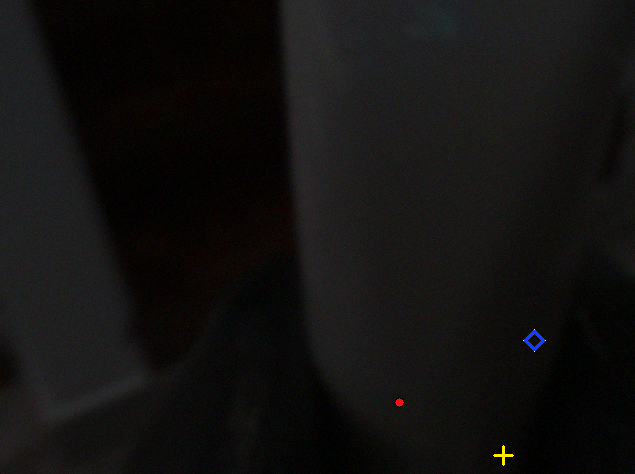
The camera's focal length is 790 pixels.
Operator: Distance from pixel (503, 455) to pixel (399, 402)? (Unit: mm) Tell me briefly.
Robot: The distance is about 12 mm.
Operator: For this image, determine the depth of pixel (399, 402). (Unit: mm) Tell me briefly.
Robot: I'd estimate 62 mm.
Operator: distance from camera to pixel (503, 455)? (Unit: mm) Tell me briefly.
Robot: 66 mm or so.
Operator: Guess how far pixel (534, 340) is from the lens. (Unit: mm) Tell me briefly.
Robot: Roughly 61 mm.
